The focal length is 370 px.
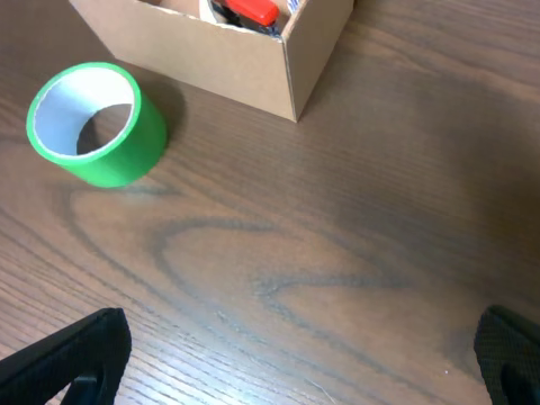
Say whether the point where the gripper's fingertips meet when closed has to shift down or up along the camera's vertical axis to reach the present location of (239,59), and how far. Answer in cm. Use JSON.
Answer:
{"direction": "up", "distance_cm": 13.6}

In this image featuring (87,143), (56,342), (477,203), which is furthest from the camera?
(87,143)

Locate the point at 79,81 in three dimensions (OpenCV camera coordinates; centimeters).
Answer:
(-15.4, -9.8, 30.7)

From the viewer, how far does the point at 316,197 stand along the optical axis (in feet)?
0.952

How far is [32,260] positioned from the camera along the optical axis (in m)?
0.308

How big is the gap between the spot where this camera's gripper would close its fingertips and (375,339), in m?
0.182

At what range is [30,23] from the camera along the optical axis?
38.9 cm

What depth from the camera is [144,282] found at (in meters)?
0.289

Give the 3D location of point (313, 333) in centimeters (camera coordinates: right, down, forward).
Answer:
(3.1, 9.4, 26.0)

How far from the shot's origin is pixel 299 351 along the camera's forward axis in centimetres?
25.7

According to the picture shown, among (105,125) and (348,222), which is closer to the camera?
(348,222)

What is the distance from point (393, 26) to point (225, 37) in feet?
0.588

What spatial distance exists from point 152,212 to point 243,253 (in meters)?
0.084

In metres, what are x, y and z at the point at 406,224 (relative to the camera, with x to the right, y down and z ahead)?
(0.106, 0.017, 0.274)

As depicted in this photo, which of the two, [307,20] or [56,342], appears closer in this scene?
[56,342]

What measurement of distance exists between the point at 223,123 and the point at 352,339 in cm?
20.5

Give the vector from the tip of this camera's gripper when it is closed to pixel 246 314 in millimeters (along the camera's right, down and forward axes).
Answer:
(-24, 48, 176)

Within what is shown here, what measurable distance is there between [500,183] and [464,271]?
78mm

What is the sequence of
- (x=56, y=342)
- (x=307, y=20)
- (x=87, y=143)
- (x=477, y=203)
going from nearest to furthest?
1. (x=56, y=342)
2. (x=307, y=20)
3. (x=477, y=203)
4. (x=87, y=143)

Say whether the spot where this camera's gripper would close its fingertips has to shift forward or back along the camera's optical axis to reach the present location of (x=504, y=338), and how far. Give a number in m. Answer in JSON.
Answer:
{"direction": "back", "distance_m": 0.017}

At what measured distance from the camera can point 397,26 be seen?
33.0 centimetres

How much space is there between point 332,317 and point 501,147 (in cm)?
19.3

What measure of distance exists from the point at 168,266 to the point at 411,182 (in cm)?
20.2

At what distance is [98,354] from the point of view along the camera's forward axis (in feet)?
0.284

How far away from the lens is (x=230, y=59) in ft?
0.868

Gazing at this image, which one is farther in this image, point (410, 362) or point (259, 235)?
point (259, 235)

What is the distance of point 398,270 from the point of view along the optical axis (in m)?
0.264
